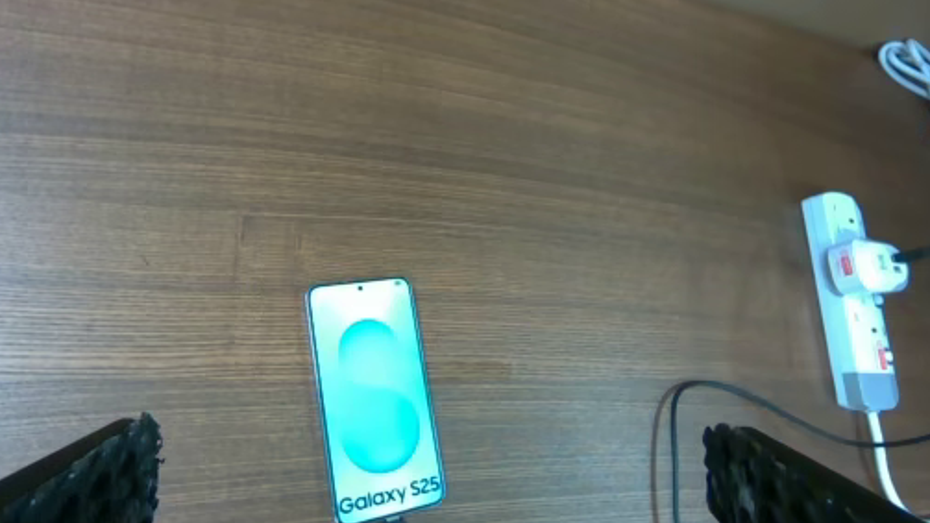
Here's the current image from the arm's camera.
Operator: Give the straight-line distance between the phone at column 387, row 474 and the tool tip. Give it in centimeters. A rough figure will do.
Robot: 29
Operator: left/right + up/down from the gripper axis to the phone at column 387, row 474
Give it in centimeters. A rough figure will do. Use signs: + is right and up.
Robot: (-3, -21)
